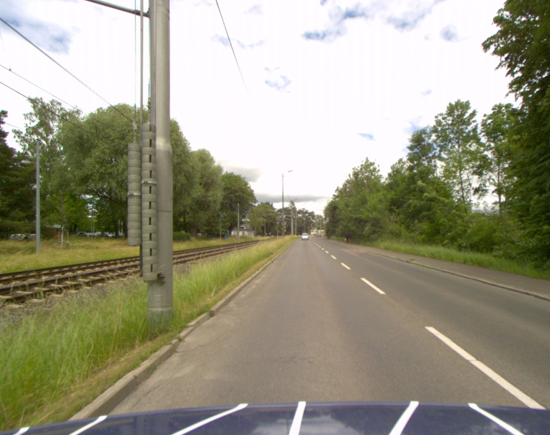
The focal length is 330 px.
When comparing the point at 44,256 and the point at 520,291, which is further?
the point at 44,256

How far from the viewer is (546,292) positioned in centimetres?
819

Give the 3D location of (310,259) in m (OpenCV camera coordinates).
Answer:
(2.33, 2.67, 20.64)

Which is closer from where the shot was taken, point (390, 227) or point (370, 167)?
point (390, 227)

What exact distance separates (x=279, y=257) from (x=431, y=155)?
1504cm

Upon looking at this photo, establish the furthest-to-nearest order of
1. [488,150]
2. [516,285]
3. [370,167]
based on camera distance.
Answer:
[370,167]
[488,150]
[516,285]

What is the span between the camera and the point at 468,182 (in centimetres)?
2384

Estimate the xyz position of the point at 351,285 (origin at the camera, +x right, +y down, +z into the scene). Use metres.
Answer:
(2.44, 2.13, 10.18)

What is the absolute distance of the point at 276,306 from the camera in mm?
7677

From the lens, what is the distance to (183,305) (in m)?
7.68

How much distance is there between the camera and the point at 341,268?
49.1 ft

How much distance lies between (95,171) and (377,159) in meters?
34.9

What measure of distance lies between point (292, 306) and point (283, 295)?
148 centimetres

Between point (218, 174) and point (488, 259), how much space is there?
55.9 m

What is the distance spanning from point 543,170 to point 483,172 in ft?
38.0

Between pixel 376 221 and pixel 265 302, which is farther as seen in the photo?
pixel 376 221

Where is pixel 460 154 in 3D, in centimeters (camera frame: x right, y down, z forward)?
(1351, -451, 2322)

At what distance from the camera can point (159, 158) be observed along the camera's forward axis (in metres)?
5.74

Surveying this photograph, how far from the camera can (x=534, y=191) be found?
38.9 feet

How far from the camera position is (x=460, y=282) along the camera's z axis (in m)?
10.7

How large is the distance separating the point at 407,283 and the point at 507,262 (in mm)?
6072

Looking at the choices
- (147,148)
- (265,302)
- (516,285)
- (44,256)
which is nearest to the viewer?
(147,148)

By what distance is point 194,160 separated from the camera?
1676 inches
